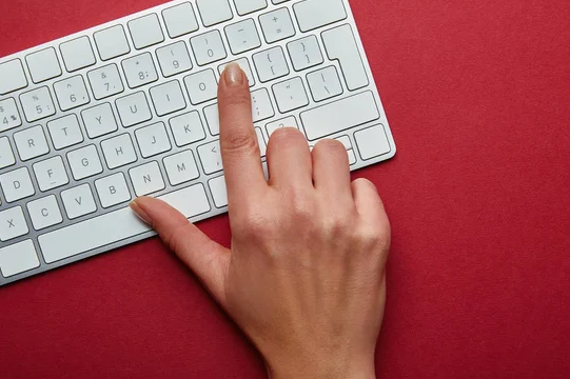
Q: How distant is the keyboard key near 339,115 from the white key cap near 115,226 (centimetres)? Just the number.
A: 13.5
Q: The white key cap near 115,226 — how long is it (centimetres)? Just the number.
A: 9.4
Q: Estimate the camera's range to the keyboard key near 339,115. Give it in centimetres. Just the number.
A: 50.0
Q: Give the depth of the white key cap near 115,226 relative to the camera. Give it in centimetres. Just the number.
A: 50.3
